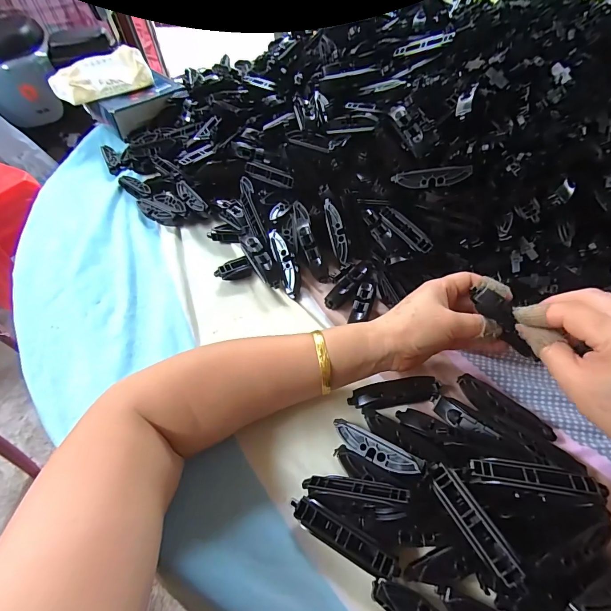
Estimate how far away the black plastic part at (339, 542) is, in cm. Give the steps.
Edge pixels: (290, 502), (398, 575)
Real size ≈ 9.1 cm
Size in pixels = √((398 − 290)² + (575 − 502)²) = 130 px
Focal length ≈ 360 px
Distance = focal length × real size ÷ size in pixels = 360 × 9.1 ÷ 130 = 25.2 cm
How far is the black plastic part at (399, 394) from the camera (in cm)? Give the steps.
Edge pixels: (347, 401), (439, 385)
Real size ≈ 8.2 cm
Size in pixels = √((439 − 347)² + (401 − 385)²) = 93 px
Distance = focal length × real size ÷ size in pixels = 360 × 8.2 ÷ 93 = 31.7 cm
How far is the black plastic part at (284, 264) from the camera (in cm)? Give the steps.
Edge pixels: (274, 229), (296, 299)
Real size ≈ 8.2 cm
Size in pixels = √((296 − 274)² + (299 − 229)²) = 73 px
Distance = focal length × real size ÷ size in pixels = 360 × 8.2 ÷ 73 = 40.4 cm
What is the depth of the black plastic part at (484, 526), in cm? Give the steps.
Edge pixels: (434, 465), (520, 586)
Real size ≈ 9.7 cm
Size in pixels = √((520 − 434)² + (586 − 465)²) = 148 px
Distance = focal length × real size ÷ size in pixels = 360 × 9.7 ÷ 148 = 23.6 cm
